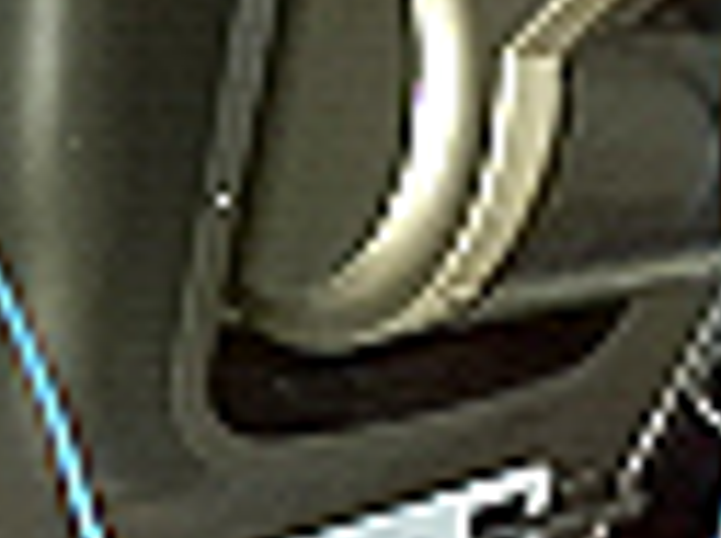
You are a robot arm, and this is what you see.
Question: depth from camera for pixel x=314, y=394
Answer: 31.4 cm

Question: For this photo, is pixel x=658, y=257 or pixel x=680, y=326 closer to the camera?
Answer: pixel x=658, y=257

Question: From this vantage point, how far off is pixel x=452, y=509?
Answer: 39.2 cm

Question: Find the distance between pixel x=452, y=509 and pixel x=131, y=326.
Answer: 18.3 cm

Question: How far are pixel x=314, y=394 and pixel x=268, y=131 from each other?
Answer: 10.3 cm

